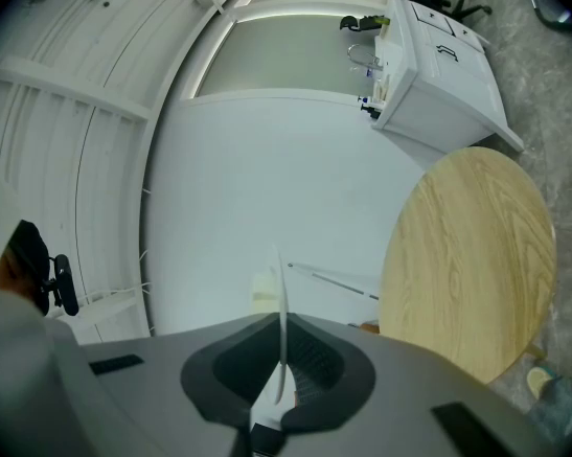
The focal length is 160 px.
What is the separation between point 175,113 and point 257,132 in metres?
1.000

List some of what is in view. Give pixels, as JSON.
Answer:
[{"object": "table", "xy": [466, 261]}, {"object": "plate", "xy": [279, 287]}]

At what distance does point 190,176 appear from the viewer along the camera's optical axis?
1134 mm

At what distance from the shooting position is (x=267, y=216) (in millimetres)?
1005

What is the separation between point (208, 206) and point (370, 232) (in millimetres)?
1120

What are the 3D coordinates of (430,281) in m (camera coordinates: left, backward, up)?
(-0.328, -0.270, -0.117)

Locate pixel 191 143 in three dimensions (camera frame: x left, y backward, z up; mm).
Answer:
(772, -1114, 706)

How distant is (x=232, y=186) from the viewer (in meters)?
1.047

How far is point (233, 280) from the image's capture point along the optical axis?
3.636ft

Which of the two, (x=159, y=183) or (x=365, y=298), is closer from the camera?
(x=365, y=298)

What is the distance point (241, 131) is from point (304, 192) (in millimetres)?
642

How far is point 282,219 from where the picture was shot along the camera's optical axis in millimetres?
981

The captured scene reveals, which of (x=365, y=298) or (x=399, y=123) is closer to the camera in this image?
(x=399, y=123)

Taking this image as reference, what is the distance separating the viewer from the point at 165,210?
48.65 inches

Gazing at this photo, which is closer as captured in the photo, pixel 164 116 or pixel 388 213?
pixel 388 213

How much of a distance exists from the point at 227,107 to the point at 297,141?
25.96 inches

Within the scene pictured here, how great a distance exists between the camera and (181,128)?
1.136 m

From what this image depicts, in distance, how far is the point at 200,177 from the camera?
111.1 cm
